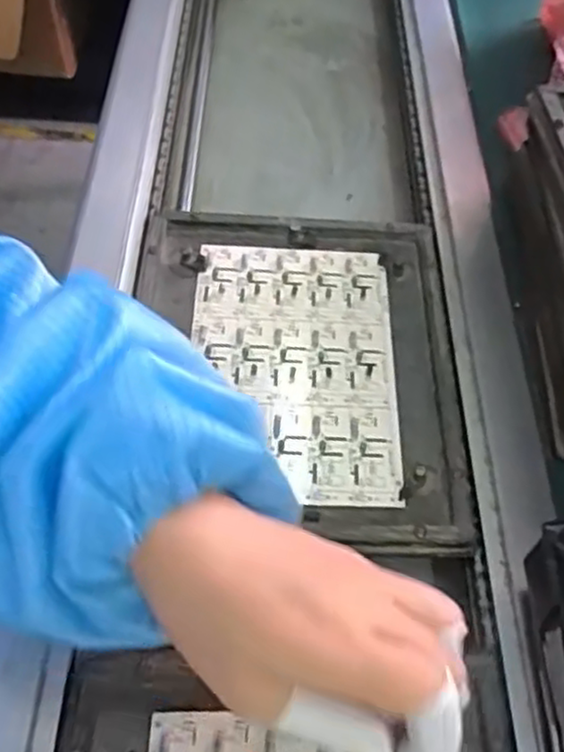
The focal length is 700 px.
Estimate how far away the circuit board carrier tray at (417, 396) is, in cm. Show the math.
Endpoints: (134, 293), (442, 293)
Physical size ≈ 19.3 cm
Apparent size = 442 - 134 = 308 px
Distance = focal length · physical size / apparent size = 700 · 19.3 / 308 = 43.9 cm
